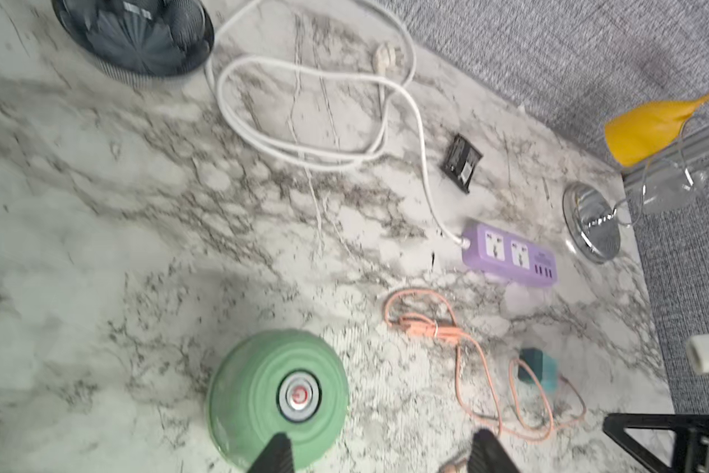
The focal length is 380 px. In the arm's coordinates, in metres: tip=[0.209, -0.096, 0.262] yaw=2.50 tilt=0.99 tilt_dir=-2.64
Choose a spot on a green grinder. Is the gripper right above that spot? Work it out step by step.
Green grinder: pixel (276, 399)
Spot straight below the gripper: (236, 423)
Error right in the image ~ 0.017 m
Error up in the image ~ 0.012 m
Image right, in the arm's axes = (cos(yaw), sin(yaw)) = (cos(2.50), sin(2.50)) = (-0.801, 0.598)
Image up, in the arm's axes = (-sin(yaw), cos(yaw)) = (-0.598, -0.801)
Move = error right * image right + error up * image up = 0.017 * (-0.801, 0.598) + 0.012 * (-0.598, -0.801) = (-0.021, 0.001) m
Target = tip + move = (0.209, -0.096) + (-0.021, 0.001) = (0.188, -0.095) m
Length of the move = sqrt((-0.021)**2 + 0.001**2) = 0.021 m
Lined up (within 0.02 m)? 0.021 >= 0.02, so no
